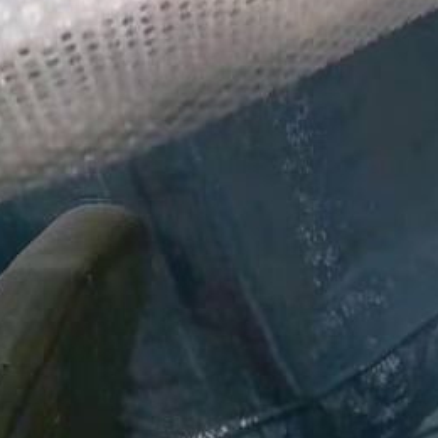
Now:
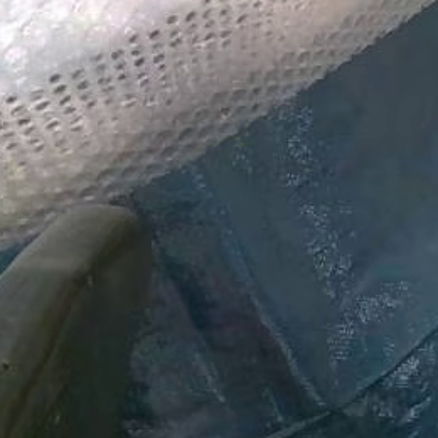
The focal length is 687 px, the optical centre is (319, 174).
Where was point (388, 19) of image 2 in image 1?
[393, 19]
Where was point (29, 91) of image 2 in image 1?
[42, 46]
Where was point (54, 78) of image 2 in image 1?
[66, 36]
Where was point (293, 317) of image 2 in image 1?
[277, 301]
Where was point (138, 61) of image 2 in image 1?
[148, 29]
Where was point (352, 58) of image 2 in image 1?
[356, 53]
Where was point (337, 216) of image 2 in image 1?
[329, 207]
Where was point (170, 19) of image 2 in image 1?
out of view
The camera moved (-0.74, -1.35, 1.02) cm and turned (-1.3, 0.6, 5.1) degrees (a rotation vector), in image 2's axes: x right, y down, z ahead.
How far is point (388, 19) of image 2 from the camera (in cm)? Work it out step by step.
Same point in image 1: (393, 19)
Lens distortion: small
Corrected for the turn = (393, 19) rotated by (1.3, -0.6, -5.1) degrees = (371, -3)
Parallax in y = -3 − 19 = -22 px
Pixels from centre = -3 − 174 = -177 px
Depth = (focal length × move down − pixels from centre × move ahead) / parallax = (687 × (-1.35) − (-177) × 1.02) / (-22) = (-927.45 − (-180.54)) / (-22) = -746.91 / (-22) = 34.0 cm
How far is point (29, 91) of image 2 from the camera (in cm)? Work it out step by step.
Same point in image 1: (42, 46)
Lens distortion: small
Corrected for the turn = (42, 46) rotated by (1.3, -0.6, -5.1) degrees = (21, 55)
Parallax in y = 55 − 91 = -36 px
Pixels from centre = 55 − 174 = -119 px
Depth = (focal length × move down − pixels from centre × move ahead) / parallax = (687 × (-1.35) − (-119) × 1.02) / (-36) = (-927.45 − (-121.38)) / (-36) = -806.07 / (-36) = 22.4 cm
